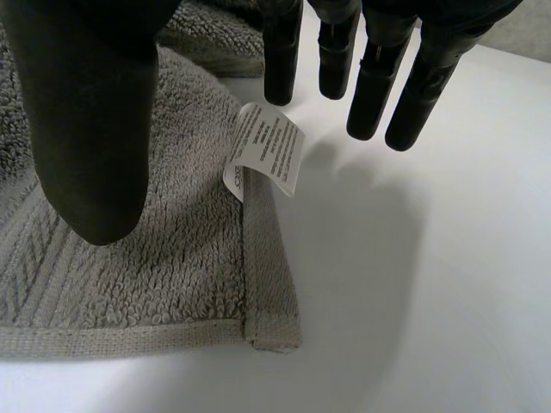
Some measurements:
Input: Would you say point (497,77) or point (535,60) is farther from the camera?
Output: Point (535,60), it's more distant.
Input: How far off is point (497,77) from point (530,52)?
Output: I'd say 0.146 m.
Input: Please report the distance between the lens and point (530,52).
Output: I'd estimate 0.513 m.
